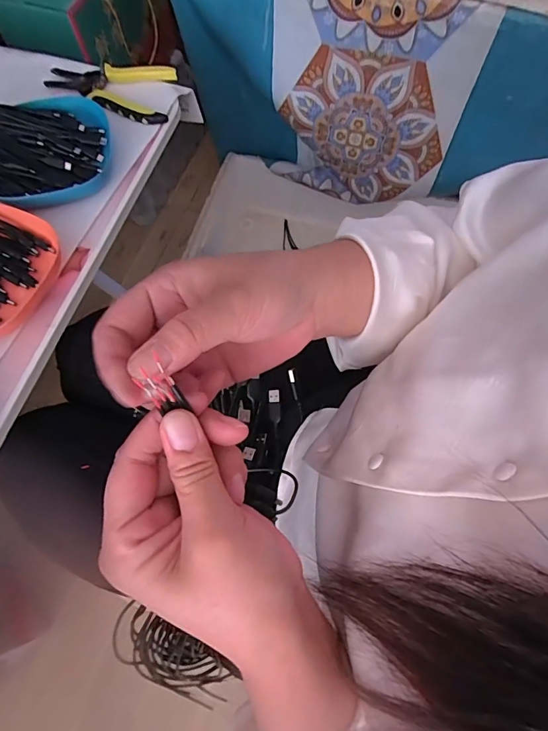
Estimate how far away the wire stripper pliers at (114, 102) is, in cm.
50.9
